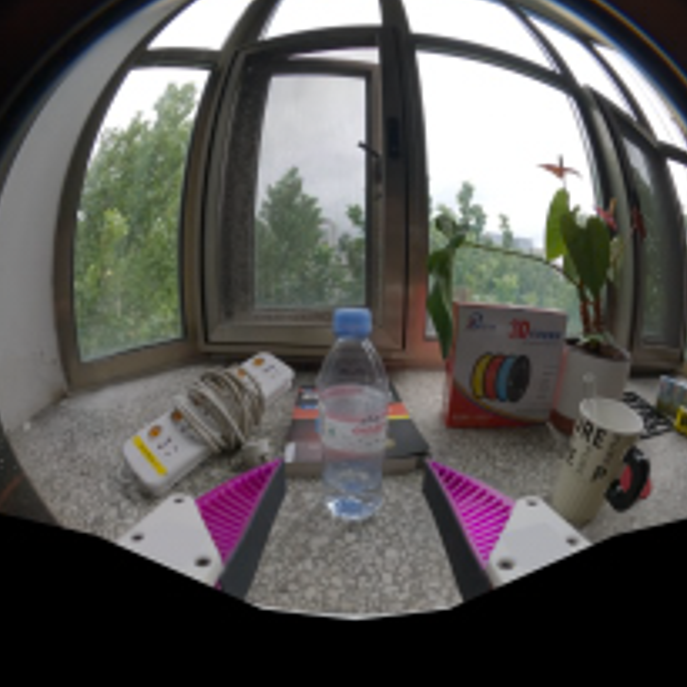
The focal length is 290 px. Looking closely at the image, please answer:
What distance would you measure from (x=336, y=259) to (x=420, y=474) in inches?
22.87

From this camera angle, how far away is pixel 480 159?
0.640 metres

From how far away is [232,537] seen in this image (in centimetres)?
7.8

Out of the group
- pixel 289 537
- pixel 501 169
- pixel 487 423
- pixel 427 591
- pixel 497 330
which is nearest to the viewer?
pixel 427 591

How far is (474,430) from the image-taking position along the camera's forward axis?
444 mm

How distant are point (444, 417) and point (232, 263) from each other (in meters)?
0.678

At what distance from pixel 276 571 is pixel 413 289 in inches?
23.80

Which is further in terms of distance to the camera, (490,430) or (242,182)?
(242,182)

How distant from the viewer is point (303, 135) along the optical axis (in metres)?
0.678

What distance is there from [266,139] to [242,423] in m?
0.786

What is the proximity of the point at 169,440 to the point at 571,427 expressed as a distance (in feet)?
2.045

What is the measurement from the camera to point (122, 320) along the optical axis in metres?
0.663

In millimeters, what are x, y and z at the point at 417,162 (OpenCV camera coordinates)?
(171, -436, 589)

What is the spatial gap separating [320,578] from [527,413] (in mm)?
427

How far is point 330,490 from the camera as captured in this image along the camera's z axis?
267mm

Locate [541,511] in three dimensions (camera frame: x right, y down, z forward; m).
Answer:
(0.073, 0.062, 0.076)

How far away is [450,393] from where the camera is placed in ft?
1.473

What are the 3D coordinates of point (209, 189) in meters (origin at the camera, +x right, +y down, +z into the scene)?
(-0.373, -0.427, 0.665)

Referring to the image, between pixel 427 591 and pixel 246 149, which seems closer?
pixel 427 591

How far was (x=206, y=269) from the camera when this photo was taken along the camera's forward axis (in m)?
0.723

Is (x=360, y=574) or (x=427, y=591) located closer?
(x=427, y=591)

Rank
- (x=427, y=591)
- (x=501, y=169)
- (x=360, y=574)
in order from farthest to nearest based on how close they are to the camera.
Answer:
1. (x=501, y=169)
2. (x=360, y=574)
3. (x=427, y=591)

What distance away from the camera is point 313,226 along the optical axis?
744mm
